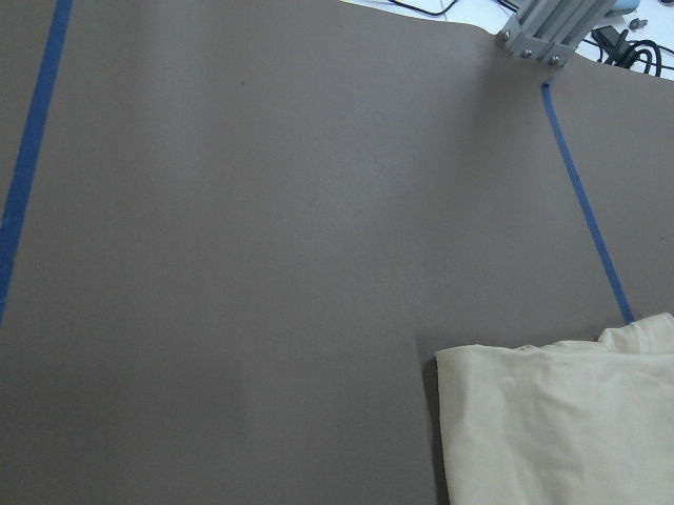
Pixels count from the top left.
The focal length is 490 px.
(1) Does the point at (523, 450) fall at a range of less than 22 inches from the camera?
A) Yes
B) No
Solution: A
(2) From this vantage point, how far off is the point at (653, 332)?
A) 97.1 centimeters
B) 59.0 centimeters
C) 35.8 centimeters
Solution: C
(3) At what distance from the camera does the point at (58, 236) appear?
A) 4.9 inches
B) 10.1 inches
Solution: B
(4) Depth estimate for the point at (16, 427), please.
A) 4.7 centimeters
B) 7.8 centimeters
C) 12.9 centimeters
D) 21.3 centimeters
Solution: D
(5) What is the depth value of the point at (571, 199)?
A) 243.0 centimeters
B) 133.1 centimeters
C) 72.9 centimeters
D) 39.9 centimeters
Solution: D
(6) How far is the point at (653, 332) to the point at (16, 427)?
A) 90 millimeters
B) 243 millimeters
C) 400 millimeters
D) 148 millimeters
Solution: C
